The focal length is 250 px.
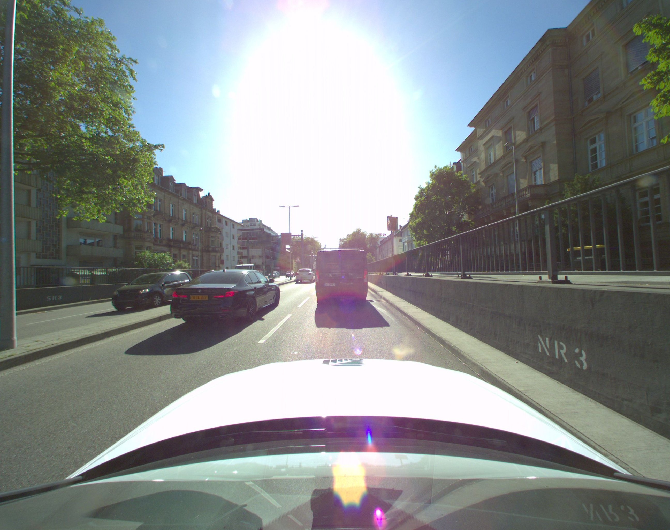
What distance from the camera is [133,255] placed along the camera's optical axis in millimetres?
31726

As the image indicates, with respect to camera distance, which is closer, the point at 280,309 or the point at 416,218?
the point at 280,309

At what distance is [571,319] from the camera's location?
2640 millimetres

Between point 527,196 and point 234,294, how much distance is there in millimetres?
21557

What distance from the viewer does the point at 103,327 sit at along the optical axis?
19.7 feet

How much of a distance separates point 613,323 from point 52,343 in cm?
814

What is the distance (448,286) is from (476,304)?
1.14 m

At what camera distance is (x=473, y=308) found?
465 centimetres

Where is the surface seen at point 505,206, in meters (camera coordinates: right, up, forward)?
(13.87, 4.71, 21.00)

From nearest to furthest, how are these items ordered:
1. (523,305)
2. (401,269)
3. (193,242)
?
1. (523,305)
2. (401,269)
3. (193,242)

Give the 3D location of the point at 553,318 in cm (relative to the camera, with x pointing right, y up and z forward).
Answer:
(245, -62, 287)

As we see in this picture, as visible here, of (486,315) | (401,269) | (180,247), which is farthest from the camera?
(180,247)

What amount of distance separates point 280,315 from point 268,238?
110ft

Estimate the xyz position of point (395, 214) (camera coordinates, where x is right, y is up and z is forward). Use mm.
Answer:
(2786, 2423, 12532)

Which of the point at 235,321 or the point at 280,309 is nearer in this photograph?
the point at 235,321

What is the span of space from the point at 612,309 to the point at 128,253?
135 ft

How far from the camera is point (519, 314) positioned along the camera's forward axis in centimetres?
344

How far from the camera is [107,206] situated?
55.5ft

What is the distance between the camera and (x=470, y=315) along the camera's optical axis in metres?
4.81

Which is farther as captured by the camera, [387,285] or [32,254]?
[32,254]

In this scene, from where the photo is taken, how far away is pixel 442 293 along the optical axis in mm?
6044

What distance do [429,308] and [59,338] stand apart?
8.41 m

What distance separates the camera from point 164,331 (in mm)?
5895
